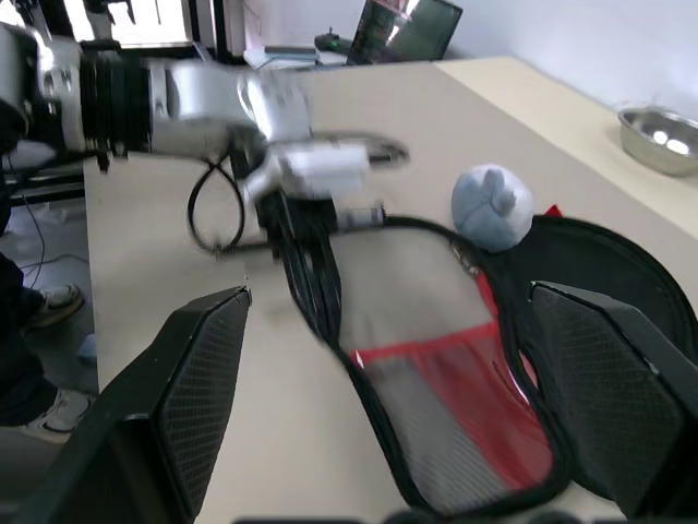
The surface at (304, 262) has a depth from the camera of 27.5 cm.
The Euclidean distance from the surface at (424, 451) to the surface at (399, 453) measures 1.6 cm.
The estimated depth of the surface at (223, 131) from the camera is 28.3 cm.
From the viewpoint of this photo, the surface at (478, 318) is 34.7 cm away.
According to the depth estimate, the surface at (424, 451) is 26.3 cm from the camera.
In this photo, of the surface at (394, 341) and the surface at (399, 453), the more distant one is the surface at (394, 341).
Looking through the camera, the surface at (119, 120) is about 26.4 cm away.
